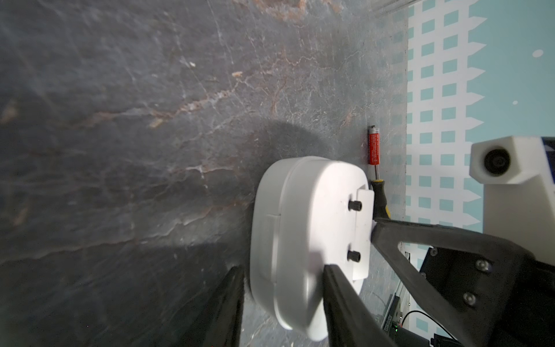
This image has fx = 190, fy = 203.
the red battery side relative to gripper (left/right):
right
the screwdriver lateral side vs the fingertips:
right
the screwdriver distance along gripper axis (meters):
0.177
